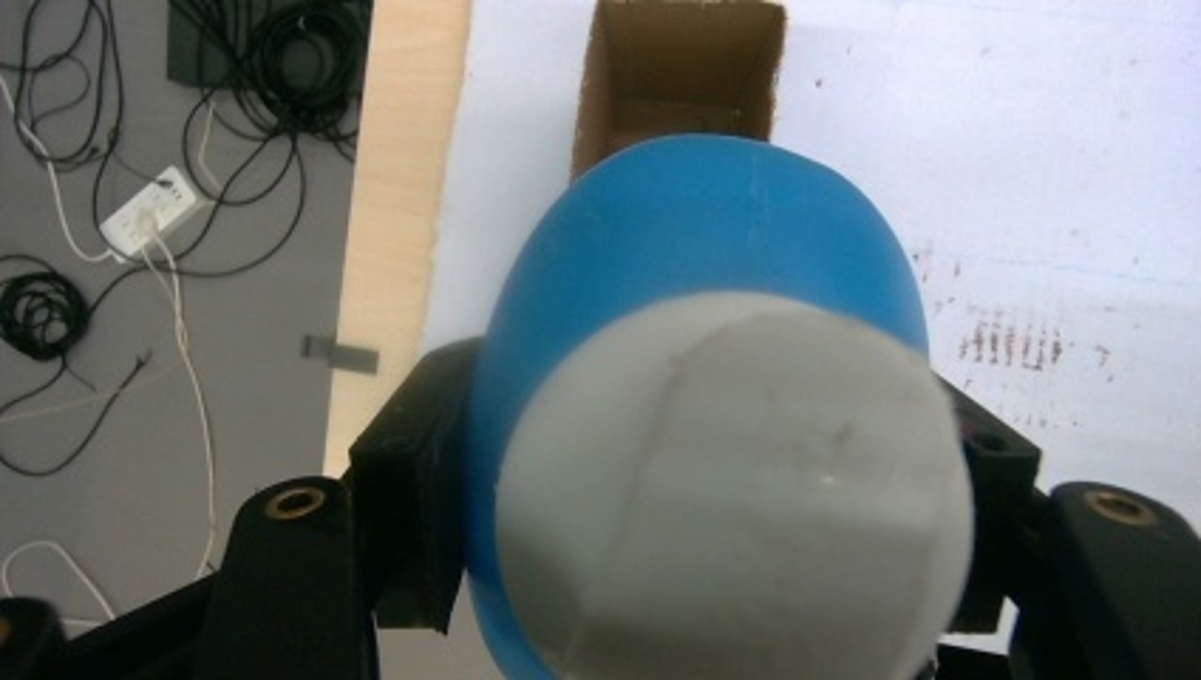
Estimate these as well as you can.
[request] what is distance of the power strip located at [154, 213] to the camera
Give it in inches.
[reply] It's about 48 inches away.
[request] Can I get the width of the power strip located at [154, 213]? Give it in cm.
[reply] I'd estimate 10 centimeters.
